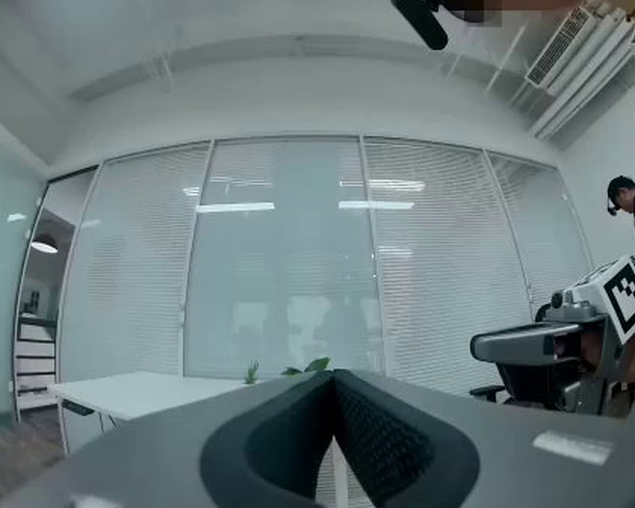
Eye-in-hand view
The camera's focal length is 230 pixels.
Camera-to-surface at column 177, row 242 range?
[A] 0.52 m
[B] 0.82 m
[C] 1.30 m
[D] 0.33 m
C
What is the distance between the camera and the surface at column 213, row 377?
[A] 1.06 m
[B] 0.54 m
A
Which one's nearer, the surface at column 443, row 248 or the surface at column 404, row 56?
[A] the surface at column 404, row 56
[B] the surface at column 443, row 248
B
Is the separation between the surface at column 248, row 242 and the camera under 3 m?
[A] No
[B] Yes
B
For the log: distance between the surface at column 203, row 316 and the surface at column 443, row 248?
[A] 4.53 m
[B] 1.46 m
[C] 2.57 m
B
